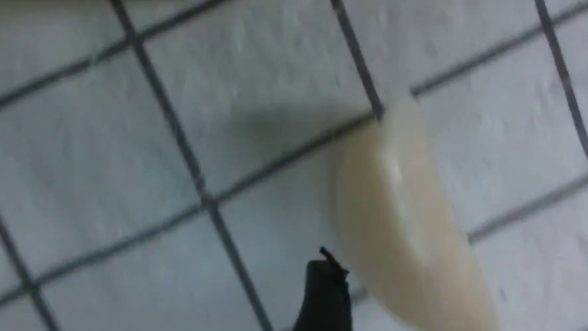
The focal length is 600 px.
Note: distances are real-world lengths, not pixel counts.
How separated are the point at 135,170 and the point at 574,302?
0.146 metres

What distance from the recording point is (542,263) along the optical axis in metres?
0.196

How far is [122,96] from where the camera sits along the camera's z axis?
0.158 meters

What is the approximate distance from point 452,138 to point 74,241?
113mm

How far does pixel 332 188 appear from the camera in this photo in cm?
17.9

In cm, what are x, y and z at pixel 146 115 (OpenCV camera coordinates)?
(-4.0, -1.4, 16.1)

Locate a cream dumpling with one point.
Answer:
[401, 221]

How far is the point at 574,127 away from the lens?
0.620 ft

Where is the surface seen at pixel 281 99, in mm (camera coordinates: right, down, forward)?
(-4, -19, 168)

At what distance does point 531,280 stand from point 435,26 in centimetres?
8.7

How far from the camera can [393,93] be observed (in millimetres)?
176

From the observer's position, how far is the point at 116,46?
0.157m

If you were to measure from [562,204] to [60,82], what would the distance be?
15.3 cm

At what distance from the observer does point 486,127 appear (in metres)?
0.183

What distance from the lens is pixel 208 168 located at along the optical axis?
0.168 m
